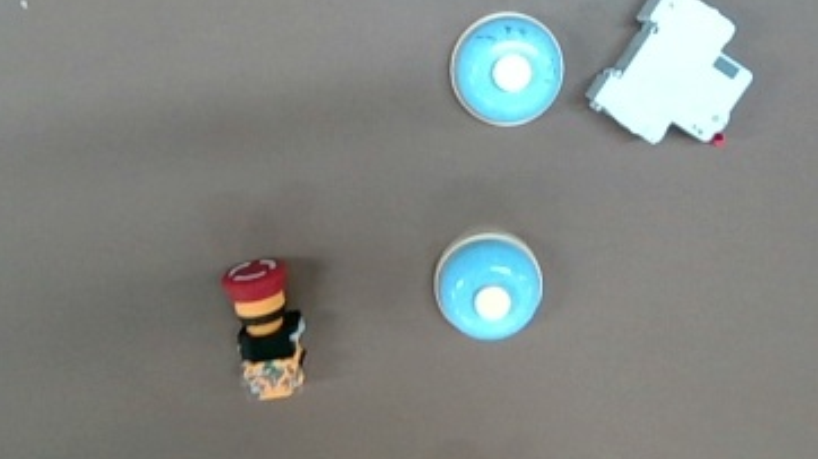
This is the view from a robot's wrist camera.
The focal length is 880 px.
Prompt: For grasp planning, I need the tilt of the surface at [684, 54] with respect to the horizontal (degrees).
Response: 1

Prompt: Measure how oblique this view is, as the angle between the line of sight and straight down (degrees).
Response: 14

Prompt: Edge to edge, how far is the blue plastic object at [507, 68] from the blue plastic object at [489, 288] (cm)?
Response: 6

